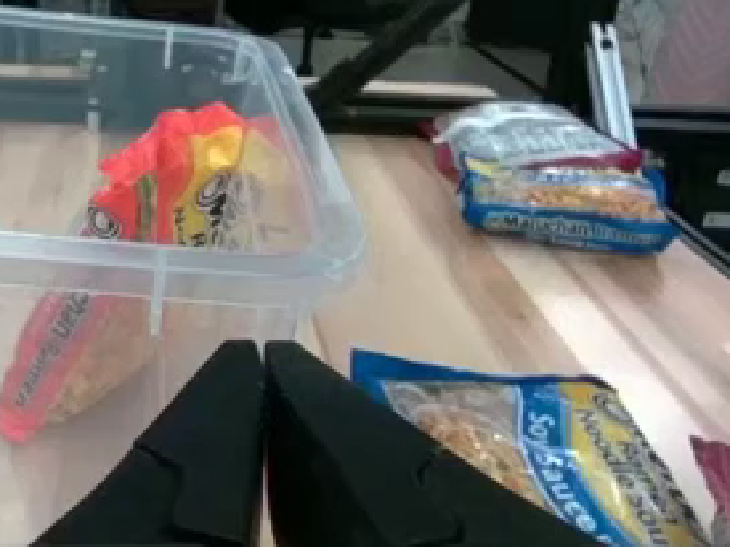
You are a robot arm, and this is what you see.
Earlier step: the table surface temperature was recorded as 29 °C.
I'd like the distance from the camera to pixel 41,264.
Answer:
19.1cm
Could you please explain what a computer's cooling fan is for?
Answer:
A cooling fan moves air through a computer to carry heat away from its parts.
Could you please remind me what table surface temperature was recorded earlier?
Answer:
The table surface temperature was recorded as 29 °C.
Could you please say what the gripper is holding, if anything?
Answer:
The gripper doesn't appear to be holding anything, as its black fingers are closed together with nothing visible between them.
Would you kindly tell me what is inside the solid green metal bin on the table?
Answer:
The bin is actually clear plastic rather than green metal, and a red-orange noodle packet can be seen in it.
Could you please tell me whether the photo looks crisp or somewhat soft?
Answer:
The photo looks somewhat soft and blurry, with fine details not very sharp.
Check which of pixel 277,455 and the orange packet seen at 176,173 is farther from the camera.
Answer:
the orange packet seen at 176,173
